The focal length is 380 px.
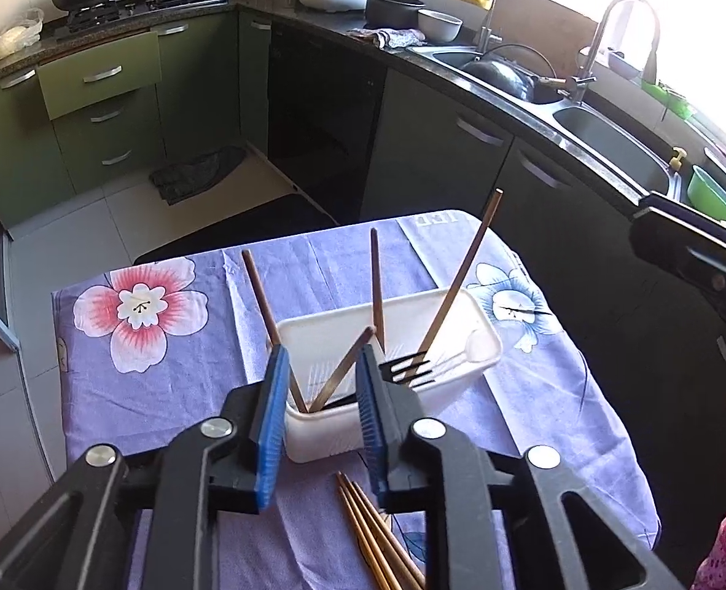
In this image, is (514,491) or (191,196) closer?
(514,491)

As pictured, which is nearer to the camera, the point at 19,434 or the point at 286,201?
the point at 19,434

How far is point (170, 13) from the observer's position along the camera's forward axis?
3.313ft

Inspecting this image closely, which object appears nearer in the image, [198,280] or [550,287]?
[198,280]

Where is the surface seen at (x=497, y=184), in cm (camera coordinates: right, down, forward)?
(32.1, -25.2, 82.6)

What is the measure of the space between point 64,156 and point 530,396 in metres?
1.726

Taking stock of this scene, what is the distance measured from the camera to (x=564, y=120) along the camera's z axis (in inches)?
33.16

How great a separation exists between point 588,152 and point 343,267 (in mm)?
613

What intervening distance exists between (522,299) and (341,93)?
895 millimetres

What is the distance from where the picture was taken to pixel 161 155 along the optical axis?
1494 mm

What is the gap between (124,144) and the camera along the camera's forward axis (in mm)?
1305

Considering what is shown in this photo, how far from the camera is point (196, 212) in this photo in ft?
4.835

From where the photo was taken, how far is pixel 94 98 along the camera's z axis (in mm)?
979

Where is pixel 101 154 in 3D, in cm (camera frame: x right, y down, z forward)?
(-111.5, -59.2, 125.6)

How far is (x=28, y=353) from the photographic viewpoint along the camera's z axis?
92.9cm

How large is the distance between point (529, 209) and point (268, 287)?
0.636 m

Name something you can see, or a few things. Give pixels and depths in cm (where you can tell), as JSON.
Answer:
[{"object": "white plastic basket", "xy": [446, 314]}, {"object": "sink", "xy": [613, 139], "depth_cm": 86.5}, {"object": "flowered purple tablecloth", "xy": [175, 385], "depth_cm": 33.5}]

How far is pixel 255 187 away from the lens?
1.619 m
